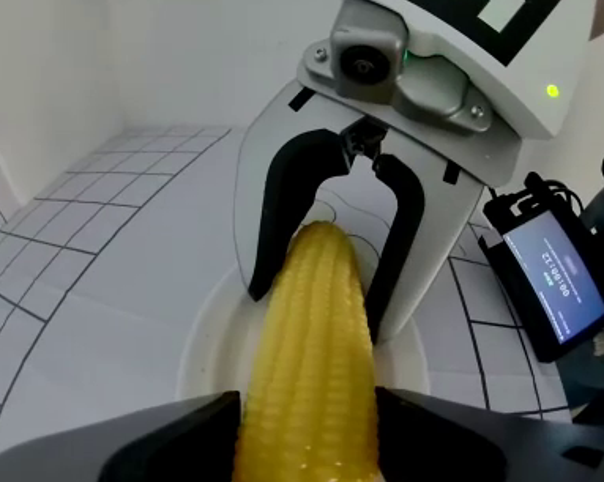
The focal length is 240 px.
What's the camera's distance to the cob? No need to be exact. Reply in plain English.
From where the picture was taken, the cob is about 0.07 m away.
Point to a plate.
(207,345)
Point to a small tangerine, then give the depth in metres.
No small tangerine in view, so I can't say.
